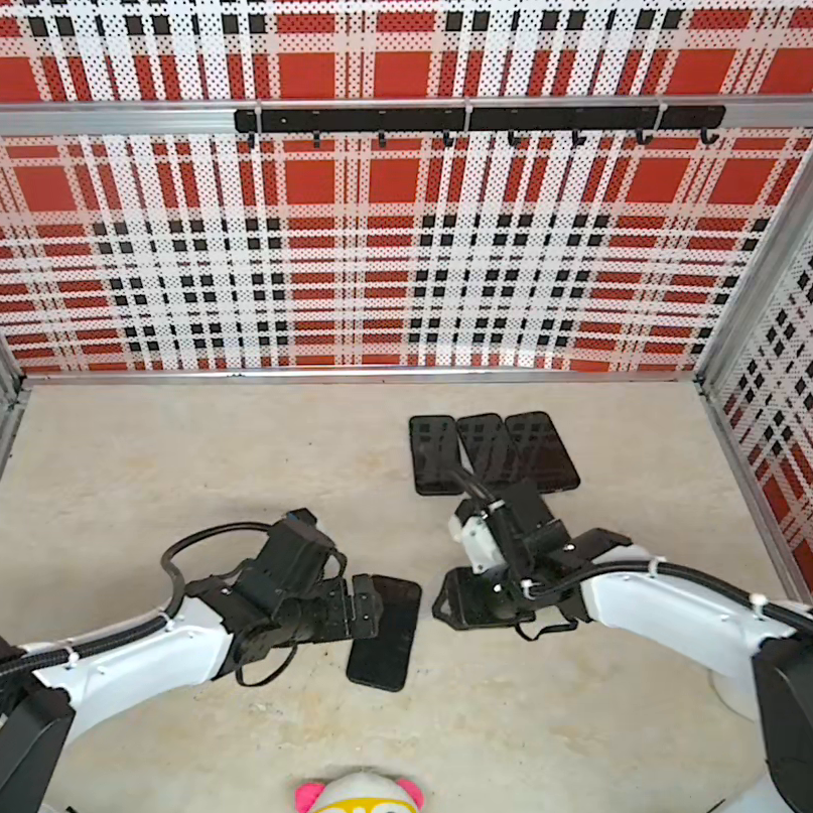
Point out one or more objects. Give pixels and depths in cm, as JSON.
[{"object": "white-edged phone", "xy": [537, 441], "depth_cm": 114.5}, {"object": "black phone case", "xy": [438, 466], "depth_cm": 113.2}]
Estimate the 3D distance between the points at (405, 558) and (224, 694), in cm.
30.2
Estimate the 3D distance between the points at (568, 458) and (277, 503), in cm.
44.3
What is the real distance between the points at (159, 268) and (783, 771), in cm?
97.4
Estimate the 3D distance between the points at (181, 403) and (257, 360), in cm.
15.1
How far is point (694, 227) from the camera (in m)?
1.061
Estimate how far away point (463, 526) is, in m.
0.852
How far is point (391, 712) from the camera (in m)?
0.882
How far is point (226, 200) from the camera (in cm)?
103.6
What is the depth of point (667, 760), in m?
0.843
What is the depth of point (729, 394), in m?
1.233
